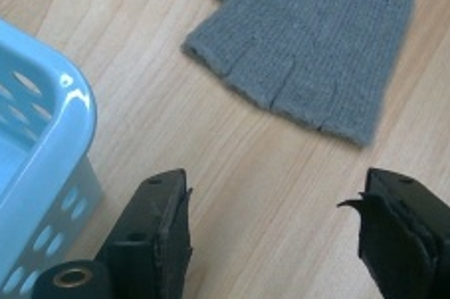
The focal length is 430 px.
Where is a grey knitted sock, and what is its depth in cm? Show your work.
Pixel: (298, 40)
Opposite edges: (221, 9), (394, 62)
Size in the image = √((394 − 221)² + (62 − 9)²) = 181 px
Real size ≈ 8.7 cm
Depth = focal length × real size ÷ size in the image = 430 × 8.7 ÷ 181 = 20.7 cm
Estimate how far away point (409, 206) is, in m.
0.089
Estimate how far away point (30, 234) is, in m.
0.091
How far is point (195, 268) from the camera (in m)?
0.176
